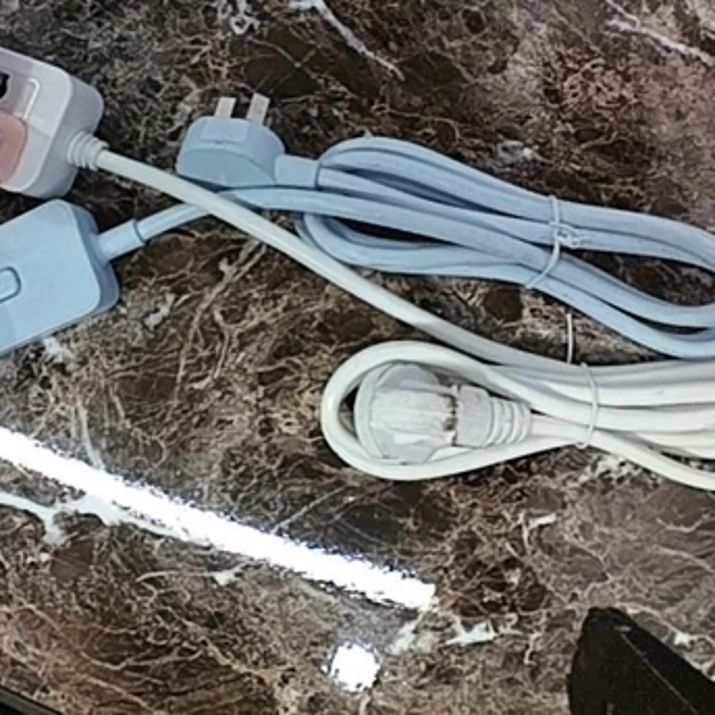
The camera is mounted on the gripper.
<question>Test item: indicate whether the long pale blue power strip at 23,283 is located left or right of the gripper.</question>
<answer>Left.</answer>
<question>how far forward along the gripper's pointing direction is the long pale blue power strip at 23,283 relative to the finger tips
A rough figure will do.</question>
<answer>Approximately 16 cm.</answer>
